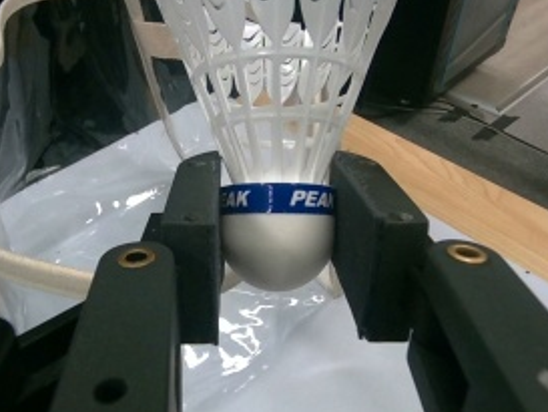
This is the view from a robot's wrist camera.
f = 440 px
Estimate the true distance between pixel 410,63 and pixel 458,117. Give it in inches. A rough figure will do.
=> About 13 in, straight-line.
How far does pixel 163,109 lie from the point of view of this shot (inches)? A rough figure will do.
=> Roughly 15 in from the viewpoint.
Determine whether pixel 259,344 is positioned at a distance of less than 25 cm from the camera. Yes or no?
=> No.
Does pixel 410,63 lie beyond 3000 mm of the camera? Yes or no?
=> No.
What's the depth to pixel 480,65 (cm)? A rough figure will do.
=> 201 cm from the camera.
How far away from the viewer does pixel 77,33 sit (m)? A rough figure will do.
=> 0.32 m from the camera.
